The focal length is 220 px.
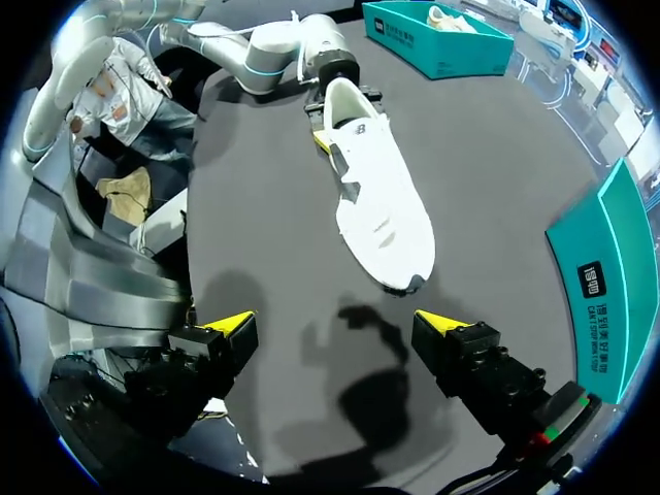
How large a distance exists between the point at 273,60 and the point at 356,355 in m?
0.540

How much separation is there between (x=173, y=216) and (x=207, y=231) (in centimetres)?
53.4

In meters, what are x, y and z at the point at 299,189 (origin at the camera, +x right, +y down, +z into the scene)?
(-0.057, -0.079, 0.345)

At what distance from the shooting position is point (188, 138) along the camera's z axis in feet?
3.676

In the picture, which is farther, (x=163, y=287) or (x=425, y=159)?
(x=163, y=287)

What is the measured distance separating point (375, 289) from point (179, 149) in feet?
5.137

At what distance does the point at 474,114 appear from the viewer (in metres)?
0.328

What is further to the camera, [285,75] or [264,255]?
[285,75]

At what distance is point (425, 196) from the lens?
300mm

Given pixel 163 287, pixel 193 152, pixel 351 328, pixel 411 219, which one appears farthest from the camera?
pixel 163 287

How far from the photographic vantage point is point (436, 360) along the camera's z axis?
0.272 feet

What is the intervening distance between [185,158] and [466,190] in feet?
5.240

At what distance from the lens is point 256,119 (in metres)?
0.434

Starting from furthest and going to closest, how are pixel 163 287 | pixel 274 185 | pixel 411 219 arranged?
pixel 163 287
pixel 274 185
pixel 411 219

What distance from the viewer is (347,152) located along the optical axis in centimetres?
23.8

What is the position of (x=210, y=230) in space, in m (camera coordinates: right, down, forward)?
(-0.230, -0.013, 0.360)

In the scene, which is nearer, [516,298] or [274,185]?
[516,298]

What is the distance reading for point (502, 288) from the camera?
0.236 m

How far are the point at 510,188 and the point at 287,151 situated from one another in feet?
1.336

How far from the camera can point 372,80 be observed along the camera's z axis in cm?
40.5

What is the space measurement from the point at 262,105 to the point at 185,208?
514 millimetres

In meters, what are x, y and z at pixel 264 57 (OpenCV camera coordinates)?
(-0.140, -0.361, 0.309)

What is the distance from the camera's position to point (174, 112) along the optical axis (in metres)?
0.883
